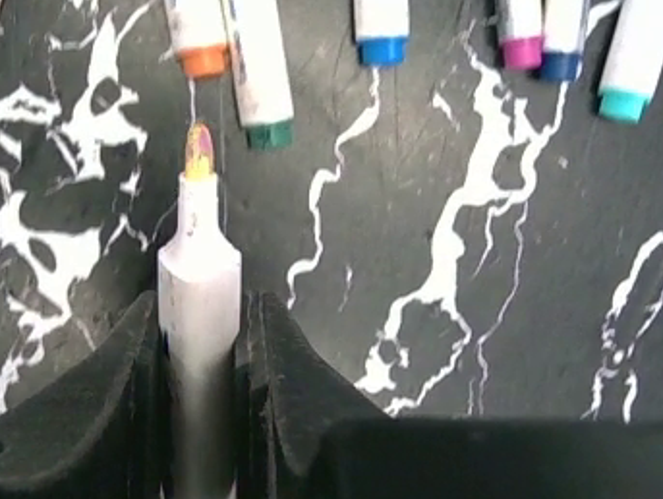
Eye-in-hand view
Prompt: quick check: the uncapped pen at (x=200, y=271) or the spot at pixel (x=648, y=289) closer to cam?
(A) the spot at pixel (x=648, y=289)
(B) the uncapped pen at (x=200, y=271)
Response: (B)

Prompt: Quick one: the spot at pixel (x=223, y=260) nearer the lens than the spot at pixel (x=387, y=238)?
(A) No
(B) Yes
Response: (B)

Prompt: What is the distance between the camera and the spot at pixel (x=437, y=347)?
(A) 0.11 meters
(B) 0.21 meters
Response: (B)

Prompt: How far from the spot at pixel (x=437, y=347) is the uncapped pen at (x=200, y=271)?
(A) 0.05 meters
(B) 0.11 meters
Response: (B)

